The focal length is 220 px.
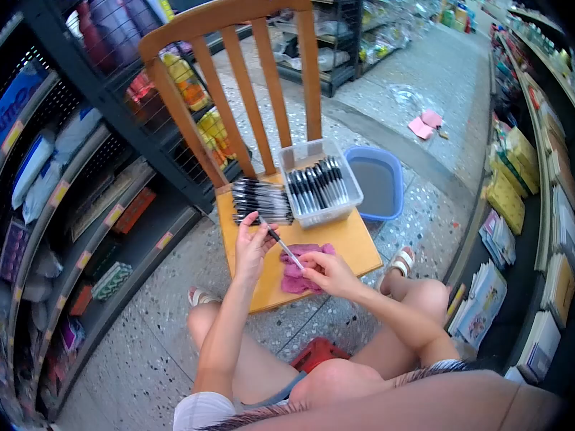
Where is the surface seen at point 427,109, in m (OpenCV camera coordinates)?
(0.952, -0.717, 1.138)

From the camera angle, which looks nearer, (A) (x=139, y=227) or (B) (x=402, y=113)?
(A) (x=139, y=227)

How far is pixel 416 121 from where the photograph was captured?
1.107 metres

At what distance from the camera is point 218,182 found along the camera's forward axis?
620mm

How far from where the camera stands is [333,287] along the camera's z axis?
1.234 feet

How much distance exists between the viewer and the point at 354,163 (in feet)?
3.322

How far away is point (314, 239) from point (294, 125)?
0.853 m

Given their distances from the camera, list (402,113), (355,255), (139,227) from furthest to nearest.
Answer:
(402,113) → (139,227) → (355,255)

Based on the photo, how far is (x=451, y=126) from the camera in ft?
3.456

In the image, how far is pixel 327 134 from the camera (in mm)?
1139

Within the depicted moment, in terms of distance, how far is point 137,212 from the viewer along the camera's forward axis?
33.56 inches

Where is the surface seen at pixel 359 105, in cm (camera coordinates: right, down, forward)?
(45.4, -68.4, 120.4)

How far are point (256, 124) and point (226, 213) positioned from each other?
253 mm

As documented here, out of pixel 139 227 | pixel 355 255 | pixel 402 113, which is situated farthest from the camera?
pixel 402 113

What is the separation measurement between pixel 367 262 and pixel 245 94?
0.476 m

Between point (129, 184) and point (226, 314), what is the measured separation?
0.577 m

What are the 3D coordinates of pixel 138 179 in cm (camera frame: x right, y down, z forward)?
(-50.4, -12.7, 61.9)

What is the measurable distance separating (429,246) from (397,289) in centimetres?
46.6

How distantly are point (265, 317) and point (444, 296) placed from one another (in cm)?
68.0

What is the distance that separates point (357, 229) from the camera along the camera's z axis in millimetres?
547

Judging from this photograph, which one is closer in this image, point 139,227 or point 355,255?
point 355,255

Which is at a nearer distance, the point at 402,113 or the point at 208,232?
the point at 208,232

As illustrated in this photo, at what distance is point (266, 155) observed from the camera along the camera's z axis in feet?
1.786
